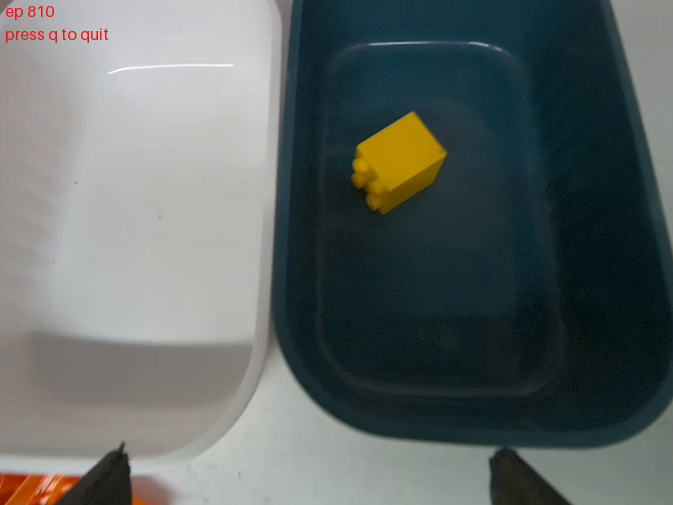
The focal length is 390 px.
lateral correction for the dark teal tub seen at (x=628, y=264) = Right
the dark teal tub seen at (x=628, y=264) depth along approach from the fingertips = 9.2cm
